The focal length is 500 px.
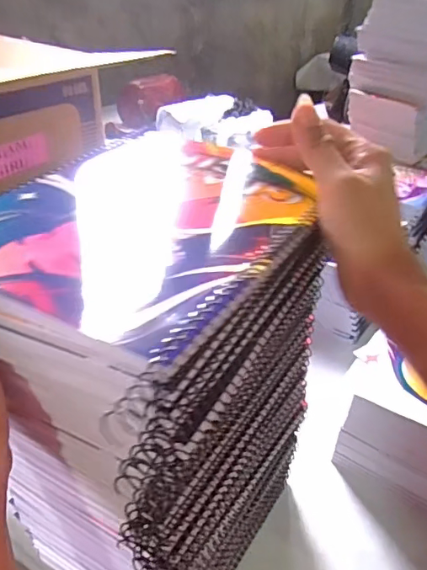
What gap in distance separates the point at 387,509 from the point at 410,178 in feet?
2.098

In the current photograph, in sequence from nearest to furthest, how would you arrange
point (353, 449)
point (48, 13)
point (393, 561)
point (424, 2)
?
point (393, 561), point (353, 449), point (424, 2), point (48, 13)

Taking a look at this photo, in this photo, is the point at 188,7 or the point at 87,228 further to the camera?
the point at 188,7

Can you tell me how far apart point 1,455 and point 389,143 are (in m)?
0.957

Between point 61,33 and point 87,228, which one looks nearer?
point 87,228

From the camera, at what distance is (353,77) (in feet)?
3.286

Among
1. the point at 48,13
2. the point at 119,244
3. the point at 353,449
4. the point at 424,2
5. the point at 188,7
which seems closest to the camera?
the point at 119,244

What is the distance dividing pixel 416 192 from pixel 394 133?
0.161 meters

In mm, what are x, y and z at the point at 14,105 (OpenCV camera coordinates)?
(-293, -265, 761)

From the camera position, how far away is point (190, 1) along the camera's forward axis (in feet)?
5.761

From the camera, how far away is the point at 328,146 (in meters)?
0.274

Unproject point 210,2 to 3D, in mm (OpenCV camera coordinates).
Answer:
(-6, -1011, 1826)

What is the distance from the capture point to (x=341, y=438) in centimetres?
51.4

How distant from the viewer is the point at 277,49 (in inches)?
86.07

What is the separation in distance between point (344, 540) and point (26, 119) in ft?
2.442

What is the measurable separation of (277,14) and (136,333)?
236.4 centimetres

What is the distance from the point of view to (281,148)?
31.3cm

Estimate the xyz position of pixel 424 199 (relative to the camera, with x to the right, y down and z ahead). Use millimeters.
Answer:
(358, -145, 828)

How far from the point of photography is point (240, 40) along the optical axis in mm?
2004

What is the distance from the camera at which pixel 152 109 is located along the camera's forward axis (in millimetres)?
1362

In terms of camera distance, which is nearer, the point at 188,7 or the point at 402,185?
the point at 402,185

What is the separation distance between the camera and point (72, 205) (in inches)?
10.39

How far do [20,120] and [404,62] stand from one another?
689 millimetres
